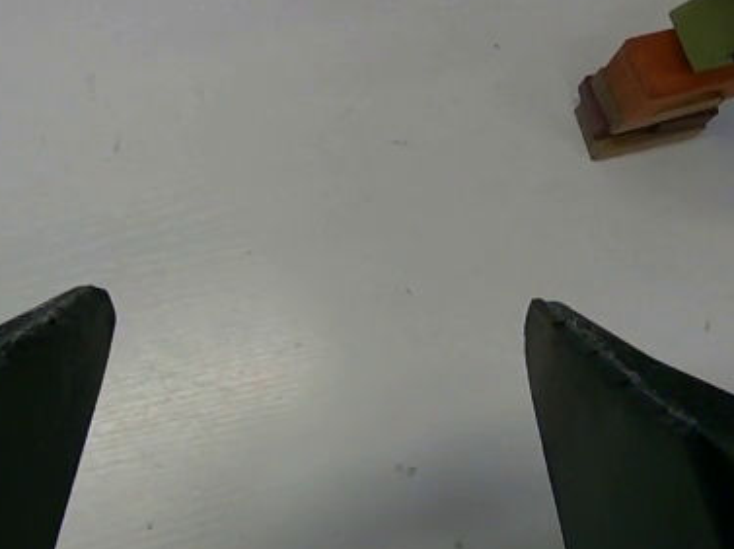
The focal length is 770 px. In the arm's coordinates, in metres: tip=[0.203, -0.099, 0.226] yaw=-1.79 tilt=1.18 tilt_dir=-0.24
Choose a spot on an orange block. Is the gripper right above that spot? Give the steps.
Orange block: at (653, 82)
Where the gripper would land: (304, 395)
Gap right in the image: about 0.146 m
Gap up in the image: about 0.127 m
Image right, in the arm's axes = (cos(yaw), sin(yaw)) = (cos(-1.79), sin(-1.79)) = (-0.217, -0.976)
Image up, in the arm's axes = (-sin(yaw), cos(yaw)) = (0.976, -0.217)
Move = gap right * image right + gap up * image up = 0.146 * (-0.217, -0.976) + 0.127 * (0.976, -0.217) = (0.092, -0.170) m
Target = tip + move = (0.203, -0.099) + (0.092, -0.170) = (0.295, -0.269) m
Length of the move = sqrt(0.092^2 + (-0.170)^2) = 0.193 m
Lined up (within 0.02 m)? 0.193 >= 0.02, so no
